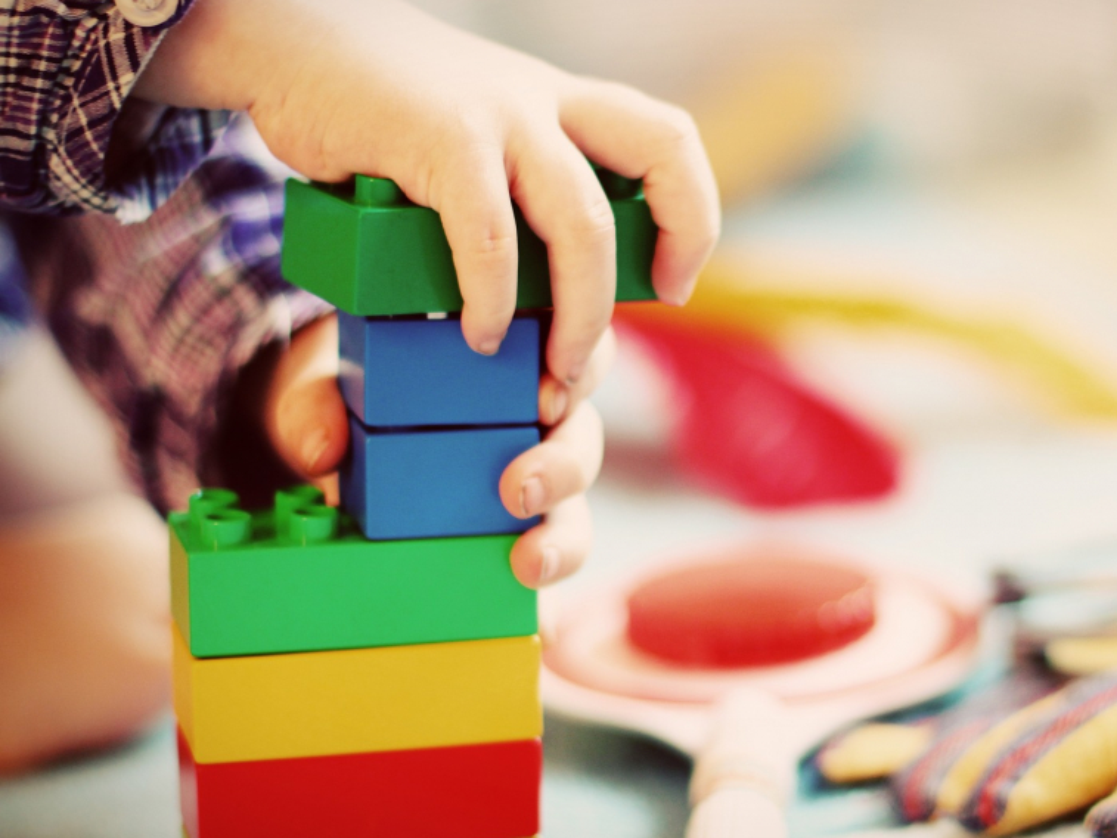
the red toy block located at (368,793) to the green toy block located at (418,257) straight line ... 9.6 cm
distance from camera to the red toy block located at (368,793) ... 35.7 cm
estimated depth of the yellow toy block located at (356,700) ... 35.4 cm
